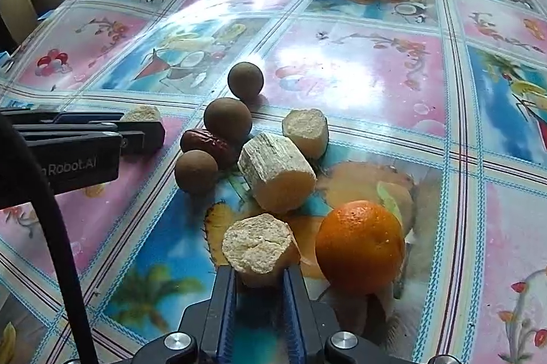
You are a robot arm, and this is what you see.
If the left and right halves of the photo were swapped, would the orange seen at x=359, y=239 end up in the left half?

yes

If you slide a card upward over the picture from the bottom, which of the orange seen at x=359, y=239 or the pale cut chunk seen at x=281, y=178 disappears later?

the pale cut chunk

